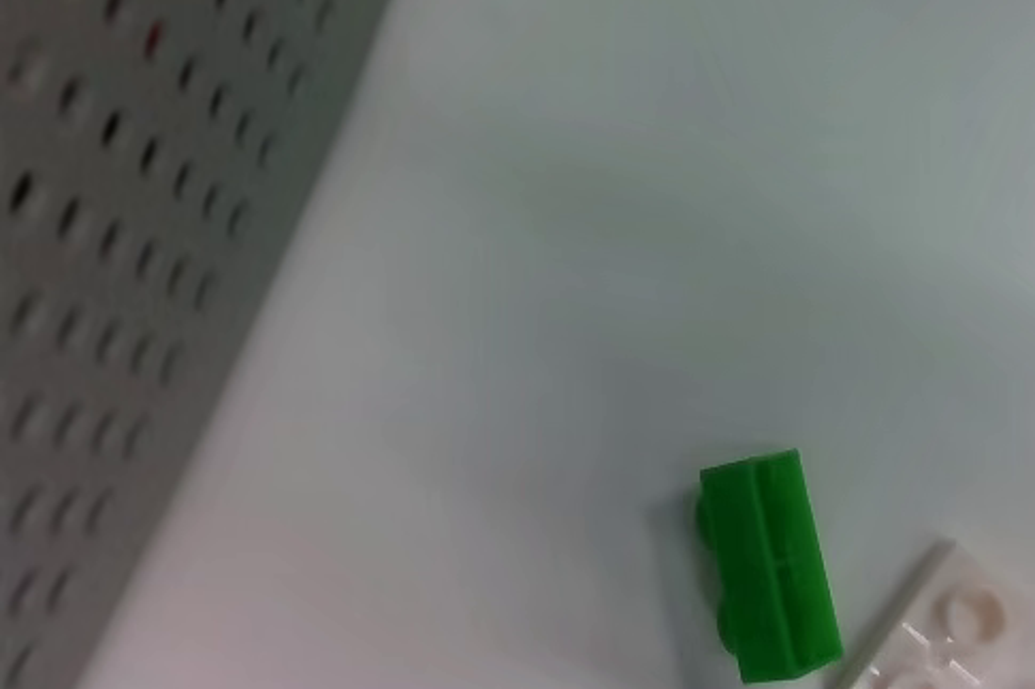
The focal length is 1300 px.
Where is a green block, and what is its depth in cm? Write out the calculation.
Location: (775, 615)
Edge pixels: (720, 580), (820, 558)
Apparent size = sqrt((820 - 720)**2 + (580 - 558)**2) = 102 px
True size ~ 1.6 cm
Depth = focal length * true size / apparent size = 1300 * 1.6 / 102 = 20.4 cm
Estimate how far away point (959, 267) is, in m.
0.216
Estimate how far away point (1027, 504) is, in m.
0.208
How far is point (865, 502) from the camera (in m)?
0.207
